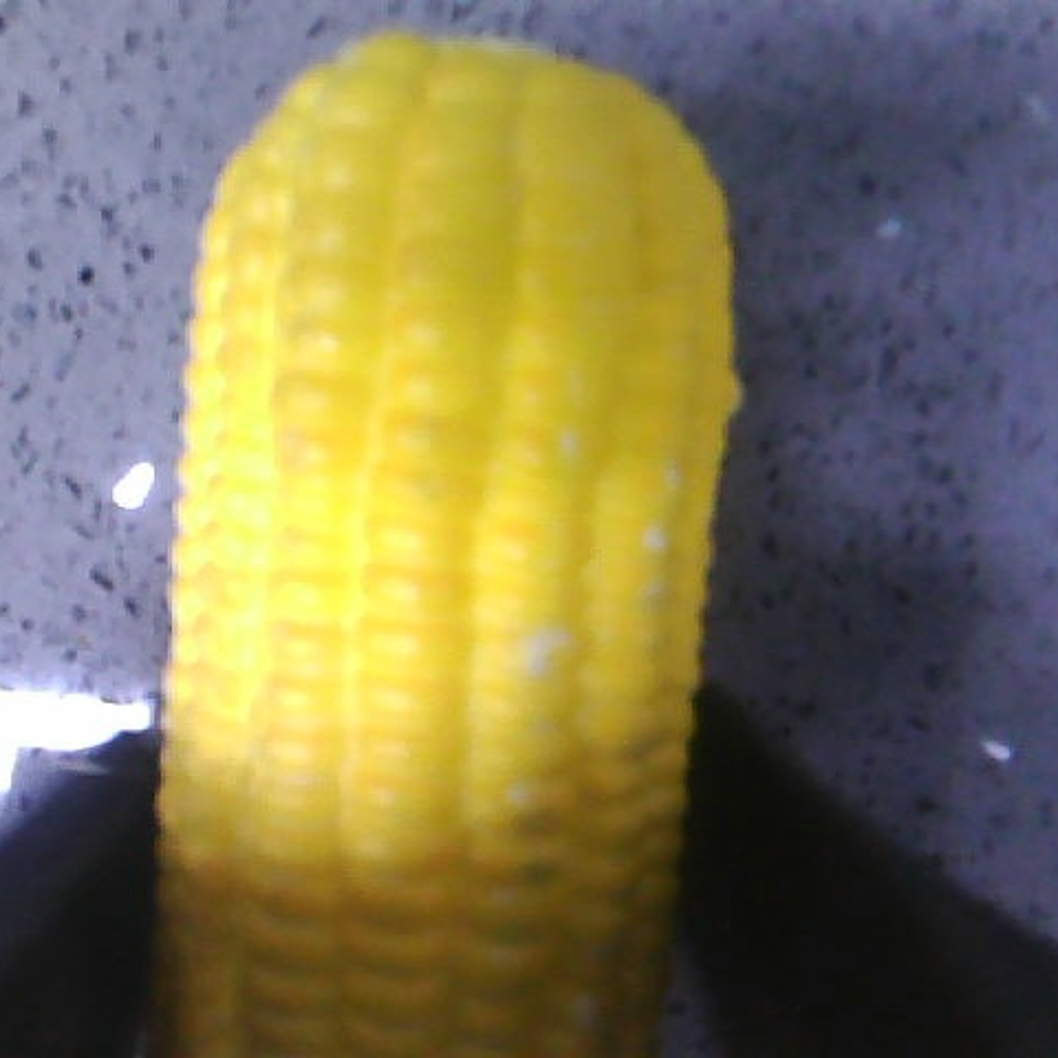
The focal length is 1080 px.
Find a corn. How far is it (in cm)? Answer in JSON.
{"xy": [463, 384], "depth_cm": 8.0}
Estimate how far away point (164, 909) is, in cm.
9.1
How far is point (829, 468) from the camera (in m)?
0.129
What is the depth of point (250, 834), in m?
0.085
